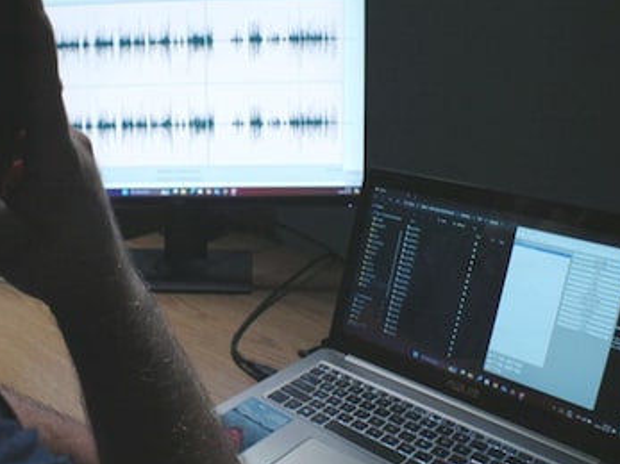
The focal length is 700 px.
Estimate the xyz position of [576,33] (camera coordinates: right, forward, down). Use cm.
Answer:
(33, 93, -25)

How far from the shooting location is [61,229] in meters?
0.50

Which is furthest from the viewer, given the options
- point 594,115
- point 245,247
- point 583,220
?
point 245,247

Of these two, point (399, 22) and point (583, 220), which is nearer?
point (583, 220)

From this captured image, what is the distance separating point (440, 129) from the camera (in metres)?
1.08

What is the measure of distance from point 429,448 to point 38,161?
45cm

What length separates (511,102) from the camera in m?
1.00

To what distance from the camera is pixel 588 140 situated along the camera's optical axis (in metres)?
0.94

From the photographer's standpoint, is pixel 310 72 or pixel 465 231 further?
pixel 310 72

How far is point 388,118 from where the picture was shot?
1144mm

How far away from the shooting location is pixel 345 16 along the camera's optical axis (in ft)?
3.43

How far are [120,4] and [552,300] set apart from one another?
75cm

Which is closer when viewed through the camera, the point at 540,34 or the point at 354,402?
the point at 354,402

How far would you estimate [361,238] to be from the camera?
2.86ft

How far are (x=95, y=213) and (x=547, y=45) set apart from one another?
0.68m

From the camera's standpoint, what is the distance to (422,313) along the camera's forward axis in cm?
82

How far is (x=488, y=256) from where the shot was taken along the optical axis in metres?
0.78

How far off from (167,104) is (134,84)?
62mm

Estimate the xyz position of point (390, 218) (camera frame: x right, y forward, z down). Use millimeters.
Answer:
(94, 855, -16)

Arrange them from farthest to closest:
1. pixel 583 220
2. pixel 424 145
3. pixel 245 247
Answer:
pixel 245 247 → pixel 424 145 → pixel 583 220

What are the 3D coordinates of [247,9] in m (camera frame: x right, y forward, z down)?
(-0.10, 1.06, -0.34)

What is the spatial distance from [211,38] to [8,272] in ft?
2.15

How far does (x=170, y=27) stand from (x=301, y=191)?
1.07ft
